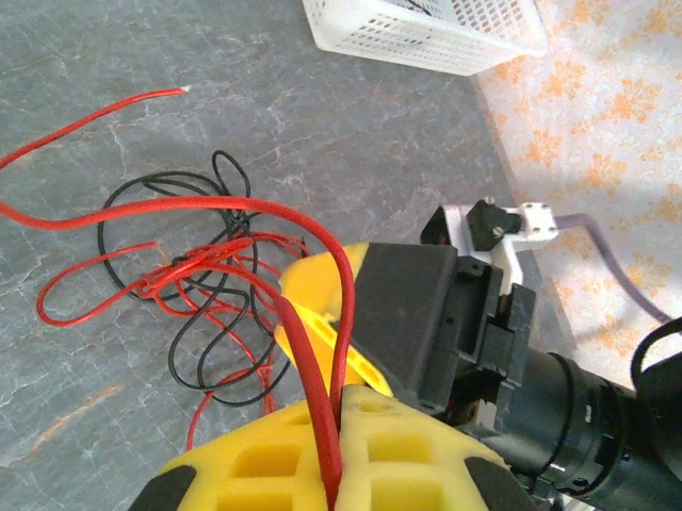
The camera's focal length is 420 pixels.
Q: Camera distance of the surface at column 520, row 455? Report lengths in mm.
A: I'd estimate 163 millimeters.
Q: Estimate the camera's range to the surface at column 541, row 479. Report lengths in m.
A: 0.170 meters.
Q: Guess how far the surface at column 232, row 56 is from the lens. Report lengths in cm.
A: 39.8 centimeters or so.
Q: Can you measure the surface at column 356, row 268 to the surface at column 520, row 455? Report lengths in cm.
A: It's about 9.8 centimeters.
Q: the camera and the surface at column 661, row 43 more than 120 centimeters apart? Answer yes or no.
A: No
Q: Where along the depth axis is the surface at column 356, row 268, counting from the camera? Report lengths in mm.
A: About 154 millimeters.
